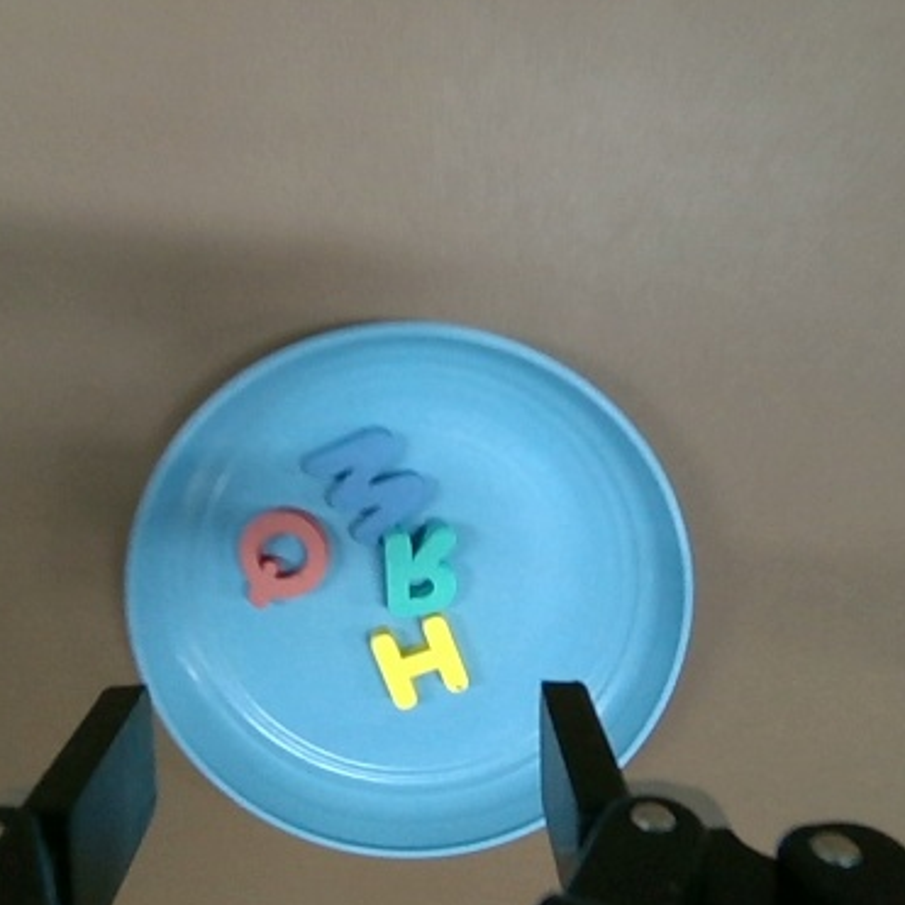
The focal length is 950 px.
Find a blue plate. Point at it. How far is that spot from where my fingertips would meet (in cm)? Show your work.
Where the fingertips would meet: pixel (345, 715), depth ~ 16.4 cm
Blue plate: pixel (567, 562), depth ~ 34.7 cm
Ahead = object depth - fingertip depth = 34.7 - 16.4 = 18.3 cm
Right of the fingertips ~ 6.9 cm
Down from the fingertips ~ 1.0 cm
Straight-line distance = sqrt(ahead**2 + right**2 + down**2) = sqrt(18.3**2 + 6.9**2 + 1.0**2) = 19.6 cm
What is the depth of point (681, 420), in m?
0.34
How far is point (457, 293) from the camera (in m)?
0.34
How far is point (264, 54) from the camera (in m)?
0.32
